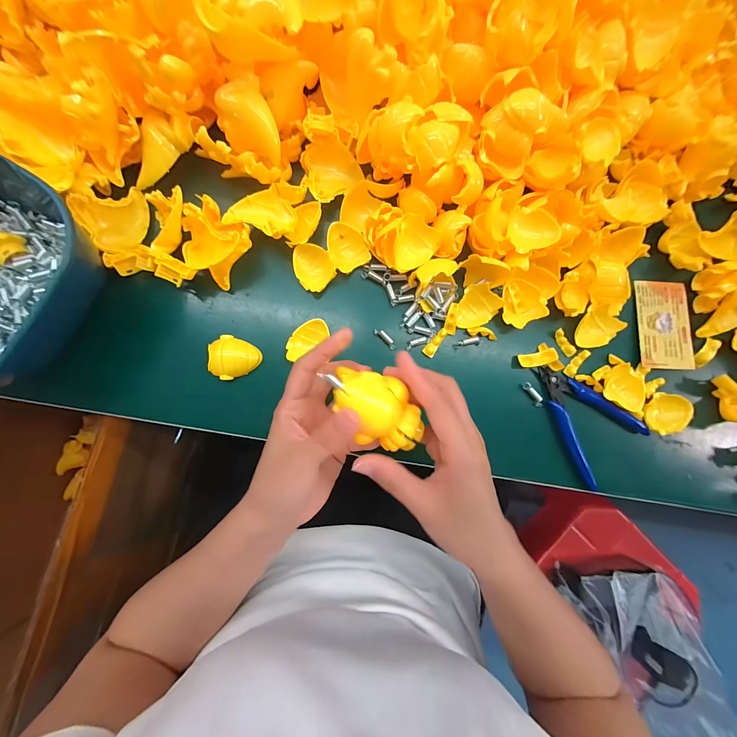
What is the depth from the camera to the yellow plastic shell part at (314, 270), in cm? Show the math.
Edges: (313, 244), (313, 292)
Real span across the view: about 4.5 cm
Span in pixels = 292 - 244 = 48 px
Focal length: about 310 px
Depth = focal length * real span / span in pixels = 310 * 4.5 / 48 = 29.1 cm
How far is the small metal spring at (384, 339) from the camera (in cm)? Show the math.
Edges: (375, 329), (395, 347)
Real span across the view: about 2.6 cm
Span in pixels = sqrt((395 - 375)^2 + (347 - 329)^2) = 27 px
Depth = focal length * real span / span in pixels = 310 * 2.6 / 27 = 29.9 cm
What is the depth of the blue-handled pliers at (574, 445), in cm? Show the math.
Edges: (534, 369), (597, 491)
Real span across the view: about 13.1 cm
Span in pixels = sqrt((597 - 534)^2 + (491 - 369)^2) = 137 px
Depth = focal length * real span / span in pixels = 310 * 13.1 / 137 = 29.6 cm
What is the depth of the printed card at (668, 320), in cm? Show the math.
Edges: (659, 281), (668, 369)
Real span across the view: about 8.9 cm
Span in pixels = sqrt((668 - 659)^2 + (369 - 281)^2) = 88 px
Depth = focal length * real span / span in pixels = 310 * 8.9 / 88 = 31.4 cm
